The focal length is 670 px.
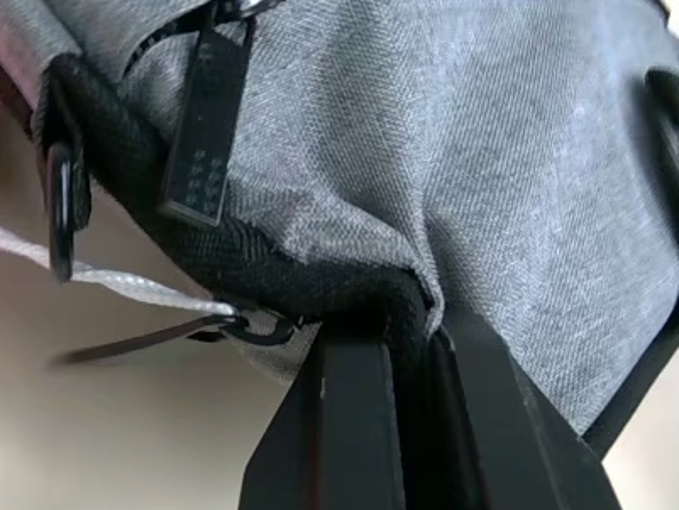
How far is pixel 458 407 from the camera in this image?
6.9cm

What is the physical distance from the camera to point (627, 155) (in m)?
0.160

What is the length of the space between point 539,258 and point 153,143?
66 millimetres

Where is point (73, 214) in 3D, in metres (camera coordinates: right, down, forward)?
(-0.034, -0.005, 0.086)

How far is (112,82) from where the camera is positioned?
90 mm

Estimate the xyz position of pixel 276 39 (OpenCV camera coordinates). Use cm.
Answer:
(-1.0, -3.4, 10.6)

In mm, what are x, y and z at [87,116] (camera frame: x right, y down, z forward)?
(-32, -18, 85)

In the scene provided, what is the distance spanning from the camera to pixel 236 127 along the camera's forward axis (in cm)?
9.2

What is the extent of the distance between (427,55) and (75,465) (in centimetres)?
10.7

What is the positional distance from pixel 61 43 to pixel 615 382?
0.107m

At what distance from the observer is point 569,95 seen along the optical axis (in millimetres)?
147

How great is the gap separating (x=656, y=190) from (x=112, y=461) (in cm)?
14.2

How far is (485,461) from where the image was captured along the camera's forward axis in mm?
63

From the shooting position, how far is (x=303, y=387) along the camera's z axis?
73mm

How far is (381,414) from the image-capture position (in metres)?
0.068

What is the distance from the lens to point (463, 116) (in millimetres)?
119

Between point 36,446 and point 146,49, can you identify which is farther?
point 36,446

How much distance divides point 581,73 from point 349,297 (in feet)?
0.338

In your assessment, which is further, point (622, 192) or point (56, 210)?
point (622, 192)

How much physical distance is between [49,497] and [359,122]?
3.75 inches

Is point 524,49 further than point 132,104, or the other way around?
point 524,49
